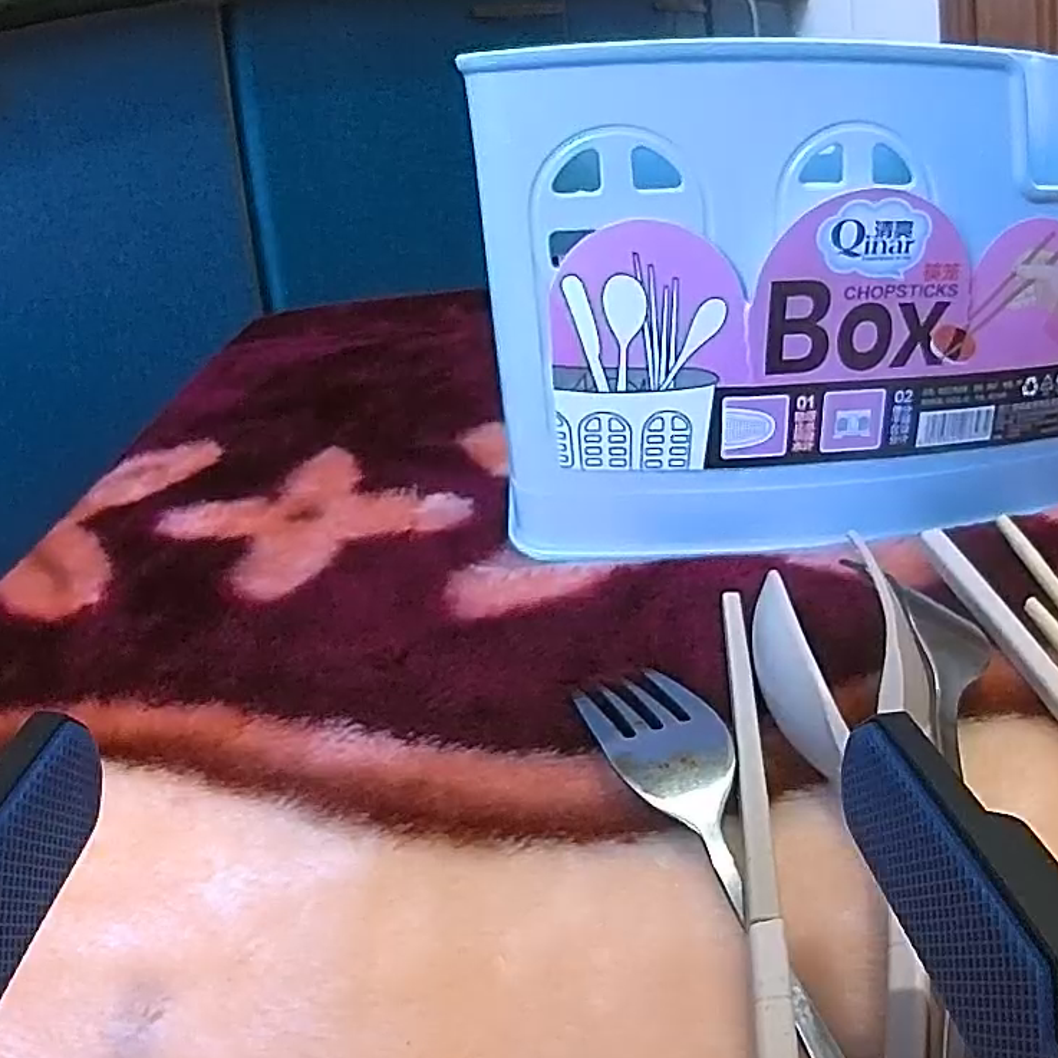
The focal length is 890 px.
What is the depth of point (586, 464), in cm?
24.4
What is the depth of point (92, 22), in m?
0.52
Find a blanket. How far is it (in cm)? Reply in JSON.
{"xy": [365, 1032], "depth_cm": 11.8}
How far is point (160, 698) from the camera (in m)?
0.20
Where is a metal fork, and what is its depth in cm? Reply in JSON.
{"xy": [652, 727], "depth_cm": 16.7}
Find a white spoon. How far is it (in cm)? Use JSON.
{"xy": [620, 300], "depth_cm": 21.9}
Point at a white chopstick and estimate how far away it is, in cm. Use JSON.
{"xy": [764, 915], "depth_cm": 12.5}
